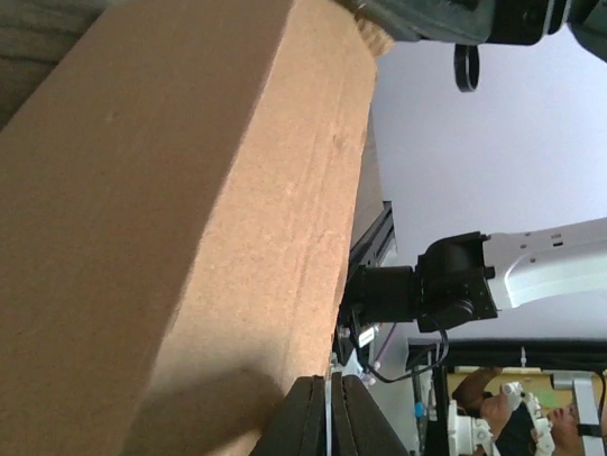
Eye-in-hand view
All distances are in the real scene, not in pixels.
Distance of pixel 505,413 relative to pixel 106,293? Answer in a sentence. -> That's roughly 63.9 in.
Which has the lower depth value, pixel 212,71 or pixel 106,293? Answer in a sentence. -> I'd say pixel 106,293.
Estimate the depth separation of pixel 505,413 relative to pixel 388,390. Tell me briefly. -> Approximately 30.1 in.
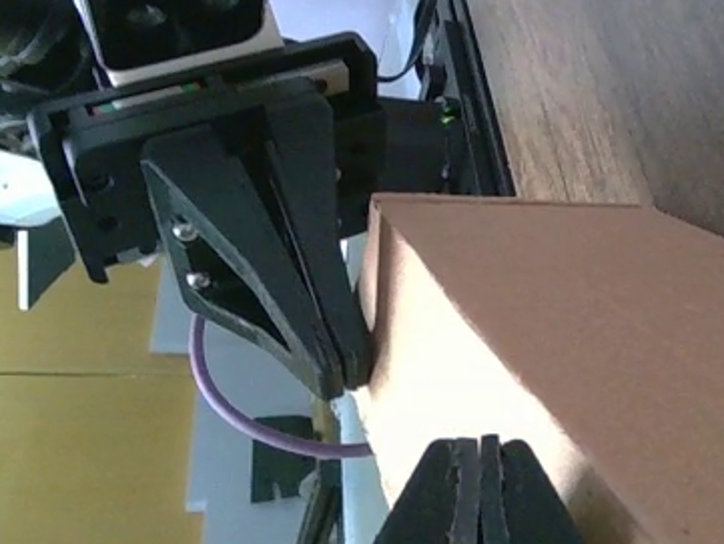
Distance of pixel 79,334 relative to pixel 606,316? Answer in a sentence. -> That's roughly 149.0 in.
Which has the lower depth value, pixel 247,396 or pixel 698,119? Answer in a sentence. -> I'd say pixel 698,119.
Estimate the depth separation of pixel 277,368 relative to pixel 384,217. Tell me briefly. -> Approximately 140.3 in.
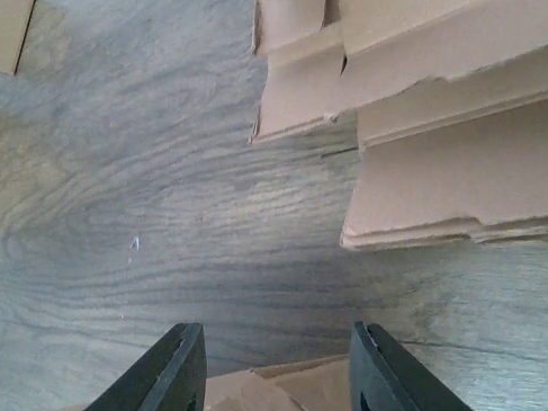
Distance of pixel 252,363 relative to pixel 197,42? Answer in a sentence. -> That's roughly 9.7 in.
Which has the lower depth value, pixel 197,42 or pixel 213,355? Answer in a sentence. -> I'd say pixel 213,355.
Estimate the depth separation of pixel 182,107 relative to pixel 245,219. Tell me briefly. -> Approximately 2.2 in.
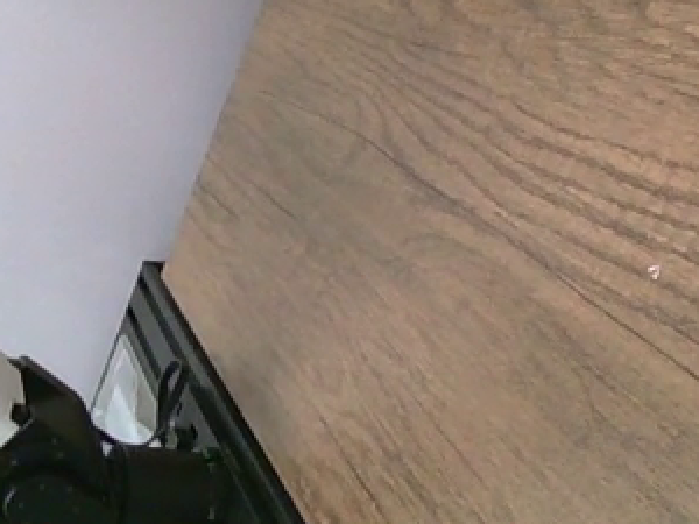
Distance of pixel 693,310 relative to pixel 238,341? Answer in a sentence. -> That's roughly 14.2 in.
Which has the lower depth value, pixel 448,324 or pixel 613,299? Answer in a sentence. -> I'd say pixel 613,299.
Estimate the depth separation of pixel 238,341 relative to pixel 660,213. Tell me briefly. -> Approximately 11.4 in.
